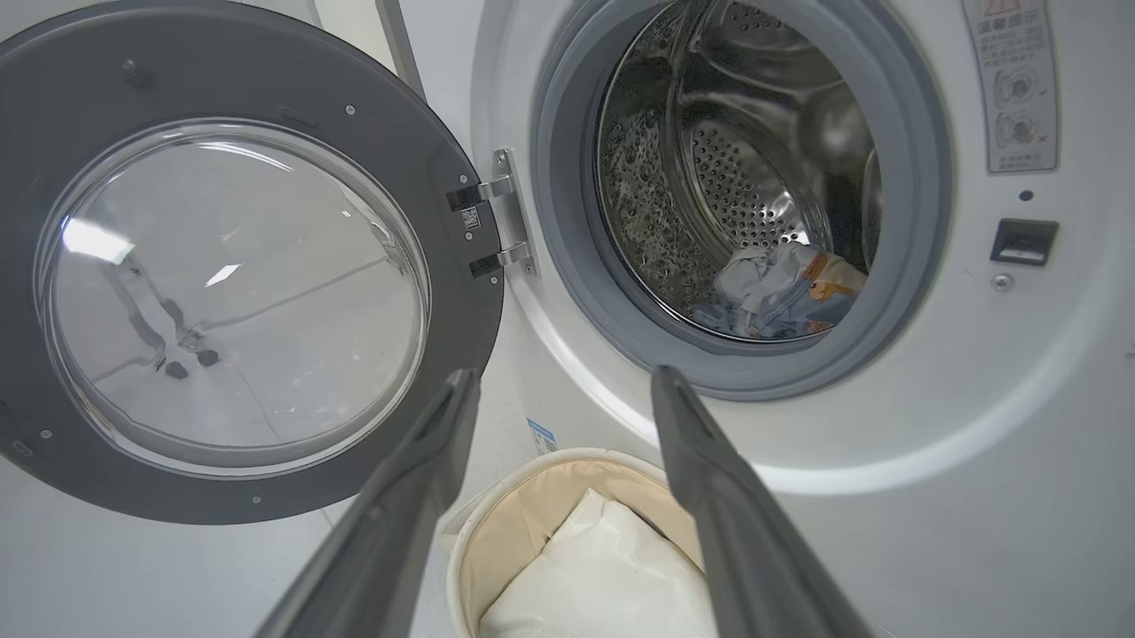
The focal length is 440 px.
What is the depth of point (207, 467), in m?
0.362
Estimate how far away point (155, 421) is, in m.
0.337
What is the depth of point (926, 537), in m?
0.271
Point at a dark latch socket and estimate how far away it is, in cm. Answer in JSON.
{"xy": [1025, 241], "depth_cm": 18.5}
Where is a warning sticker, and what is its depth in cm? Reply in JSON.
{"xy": [1010, 89], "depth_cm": 16.8}
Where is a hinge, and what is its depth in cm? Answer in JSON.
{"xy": [513, 218], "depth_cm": 45.1}
